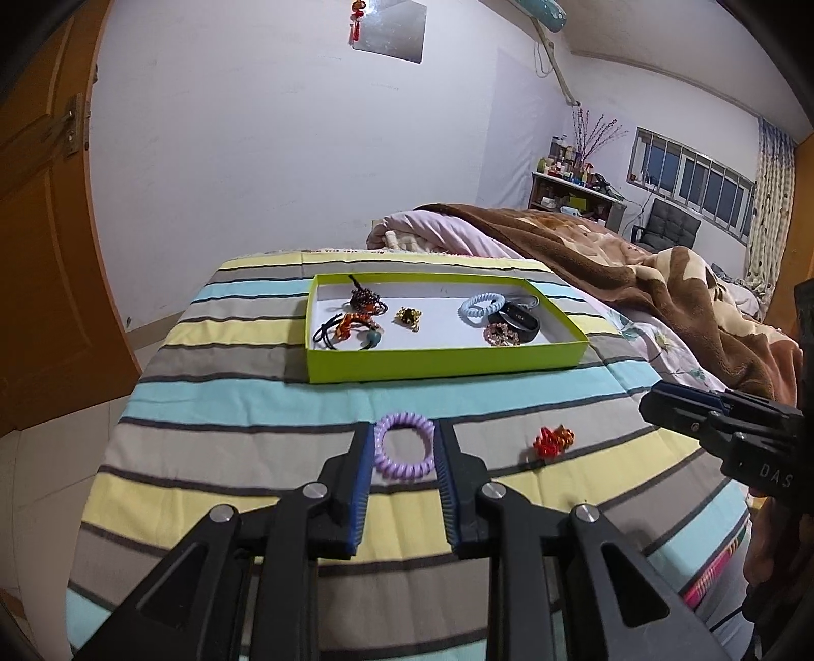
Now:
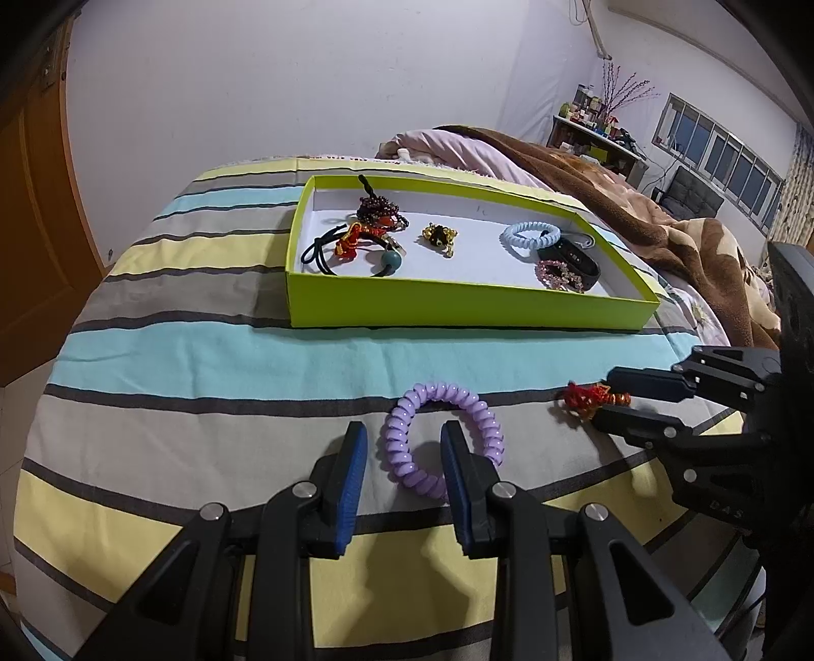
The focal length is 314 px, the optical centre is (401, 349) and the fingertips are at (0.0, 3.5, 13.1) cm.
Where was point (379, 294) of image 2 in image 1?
[366, 361]
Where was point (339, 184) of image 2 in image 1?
[336, 280]
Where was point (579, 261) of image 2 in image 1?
[523, 319]
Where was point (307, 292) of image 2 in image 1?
[319, 361]
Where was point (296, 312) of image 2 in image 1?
[313, 374]
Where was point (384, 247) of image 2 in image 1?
[369, 328]
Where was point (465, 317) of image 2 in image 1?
[422, 372]
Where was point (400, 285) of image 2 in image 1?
[380, 354]
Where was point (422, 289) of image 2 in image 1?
[395, 355]
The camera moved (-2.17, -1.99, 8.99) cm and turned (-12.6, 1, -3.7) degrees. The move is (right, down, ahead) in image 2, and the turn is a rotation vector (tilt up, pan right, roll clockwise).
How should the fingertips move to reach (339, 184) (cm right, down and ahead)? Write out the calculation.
Match in image 1: (336, 280)
Lens distortion: too large to triangulate
Depth by eye ≈ 23.7 cm
Right of the camera ≈ -5.3 cm
Down from the camera ≈ -14.1 cm
From the fingertips = (right, down, depth) - fingertips = (-5.3, -14.1, 23.7) - (0.0, 3.5, 13.1) = (-5.3, -17.6, 10.6) cm
Would closing now pinch that exact spot? no
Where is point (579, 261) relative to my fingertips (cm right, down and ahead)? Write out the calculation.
Match in image 1: (523, 319)
Lens distortion: too large to triangulate
Depth by eye ≈ 24.9 cm
Right of the camera ≈ 16.6 cm
Down from the camera ≈ -8.2 cm
From the fingertips = (right, down, depth) - fingertips = (16.6, -8.2, 24.9) - (0.0, 3.5, 13.1) = (16.6, -11.7, 11.8) cm
Would closing now pinch that exact spot? no
